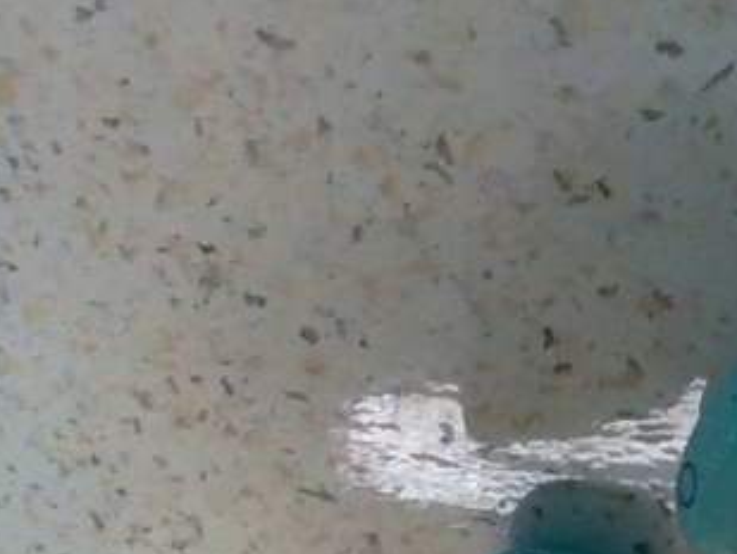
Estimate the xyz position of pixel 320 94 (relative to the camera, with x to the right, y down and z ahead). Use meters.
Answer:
(-0.005, -0.019, 0.098)

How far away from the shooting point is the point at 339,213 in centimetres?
10.2

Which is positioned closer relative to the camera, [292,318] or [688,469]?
[688,469]

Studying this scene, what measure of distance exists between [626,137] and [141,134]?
0.056 m

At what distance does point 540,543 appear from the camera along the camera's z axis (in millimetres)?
106

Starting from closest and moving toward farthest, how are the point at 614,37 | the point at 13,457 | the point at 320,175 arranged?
1. the point at 614,37
2. the point at 320,175
3. the point at 13,457

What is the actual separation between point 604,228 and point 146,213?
2.20 inches

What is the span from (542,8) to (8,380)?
9.6cm

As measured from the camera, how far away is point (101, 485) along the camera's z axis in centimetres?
14.0

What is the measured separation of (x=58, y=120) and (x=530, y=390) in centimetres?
6.5

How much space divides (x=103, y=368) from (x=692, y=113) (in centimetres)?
8.5

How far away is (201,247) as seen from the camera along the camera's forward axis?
0.113 metres

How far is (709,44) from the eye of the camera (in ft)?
0.255

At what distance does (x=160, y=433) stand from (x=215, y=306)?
0.94 inches

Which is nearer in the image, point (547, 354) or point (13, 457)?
point (547, 354)

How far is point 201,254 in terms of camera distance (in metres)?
0.114

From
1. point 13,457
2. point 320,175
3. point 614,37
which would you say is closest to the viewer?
point 614,37

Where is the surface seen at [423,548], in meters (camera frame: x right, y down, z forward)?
(0.007, 0.033, 0.114)

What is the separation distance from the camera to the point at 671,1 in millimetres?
78

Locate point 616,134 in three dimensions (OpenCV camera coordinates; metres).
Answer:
(0.023, -0.013, 0.084)

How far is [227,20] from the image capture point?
0.328 ft

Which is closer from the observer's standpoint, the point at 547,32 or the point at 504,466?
the point at 547,32

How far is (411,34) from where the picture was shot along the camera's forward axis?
91 mm
